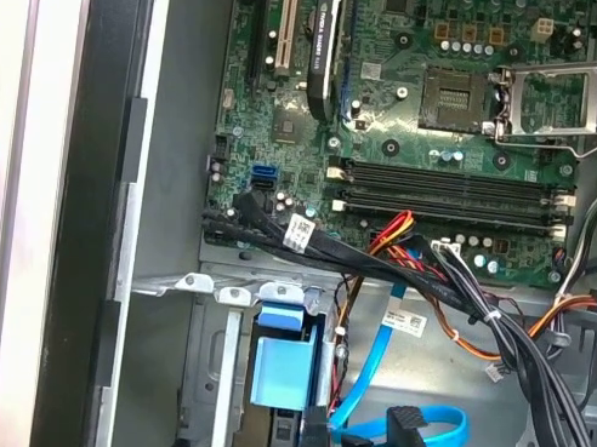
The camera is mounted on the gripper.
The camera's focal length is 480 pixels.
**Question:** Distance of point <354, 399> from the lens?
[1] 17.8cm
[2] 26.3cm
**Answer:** 2

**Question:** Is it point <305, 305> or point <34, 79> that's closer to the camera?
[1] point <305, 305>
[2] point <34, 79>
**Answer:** 1

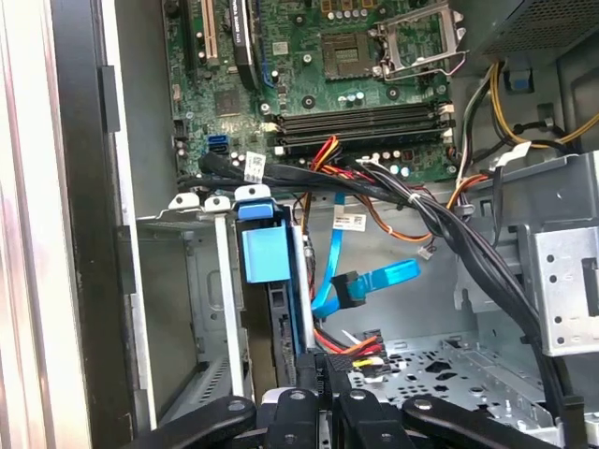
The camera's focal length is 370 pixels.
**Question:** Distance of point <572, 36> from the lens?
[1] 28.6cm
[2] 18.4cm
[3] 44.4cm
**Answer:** 1

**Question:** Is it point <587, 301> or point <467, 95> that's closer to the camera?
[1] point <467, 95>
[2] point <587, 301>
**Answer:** 2

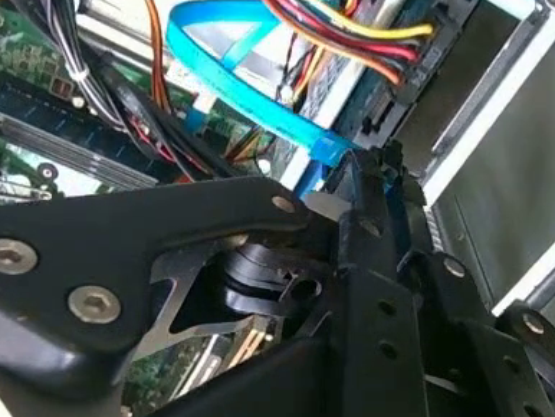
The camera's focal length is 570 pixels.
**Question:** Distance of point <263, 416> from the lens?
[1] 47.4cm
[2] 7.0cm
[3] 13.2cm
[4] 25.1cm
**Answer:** 2

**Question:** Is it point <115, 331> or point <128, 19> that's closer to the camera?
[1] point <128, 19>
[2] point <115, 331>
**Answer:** 2

